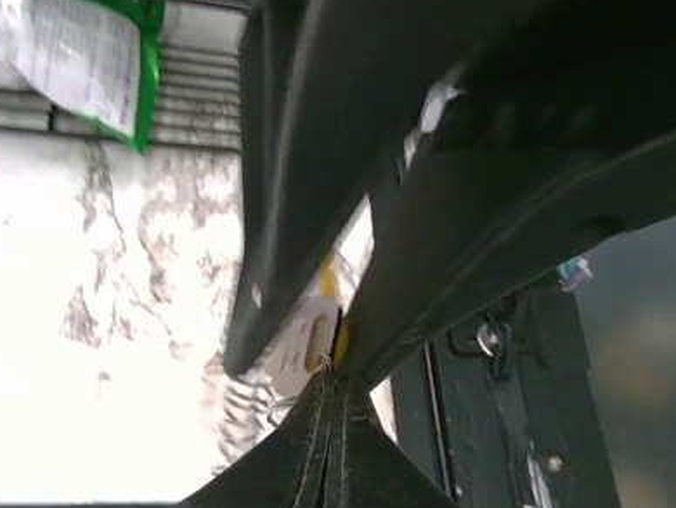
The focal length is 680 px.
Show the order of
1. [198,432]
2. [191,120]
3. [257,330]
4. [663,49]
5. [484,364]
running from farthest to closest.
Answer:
1. [191,120]
2. [484,364]
3. [198,432]
4. [257,330]
5. [663,49]

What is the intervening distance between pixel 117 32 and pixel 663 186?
0.42 m

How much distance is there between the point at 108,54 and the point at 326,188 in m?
0.39

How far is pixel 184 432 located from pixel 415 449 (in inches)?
6.02

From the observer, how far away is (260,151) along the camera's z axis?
0.15 m

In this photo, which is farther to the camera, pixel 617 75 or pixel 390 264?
pixel 390 264

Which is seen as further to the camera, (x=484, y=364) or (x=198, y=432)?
(x=484, y=364)

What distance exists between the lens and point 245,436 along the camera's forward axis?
0.43 meters

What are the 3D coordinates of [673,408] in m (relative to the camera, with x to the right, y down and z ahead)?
(0.262, 0.120, 0.509)

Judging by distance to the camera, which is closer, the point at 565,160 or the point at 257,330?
the point at 565,160

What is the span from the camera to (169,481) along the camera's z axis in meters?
0.41

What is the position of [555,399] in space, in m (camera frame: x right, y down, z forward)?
(0.161, 0.107, 0.489)

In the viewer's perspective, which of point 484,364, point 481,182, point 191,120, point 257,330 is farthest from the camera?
point 191,120

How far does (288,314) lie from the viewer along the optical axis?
133 millimetres

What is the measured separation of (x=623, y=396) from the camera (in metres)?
0.51

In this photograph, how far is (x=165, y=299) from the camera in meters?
0.46

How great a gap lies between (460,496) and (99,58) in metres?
0.37

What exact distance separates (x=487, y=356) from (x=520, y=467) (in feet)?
0.27

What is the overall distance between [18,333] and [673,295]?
0.51 metres

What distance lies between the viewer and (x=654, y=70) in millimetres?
86

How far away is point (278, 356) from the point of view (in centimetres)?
15.4

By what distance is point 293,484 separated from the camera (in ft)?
0.28

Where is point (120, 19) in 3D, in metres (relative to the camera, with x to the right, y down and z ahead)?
(-0.139, -0.150, 0.452)
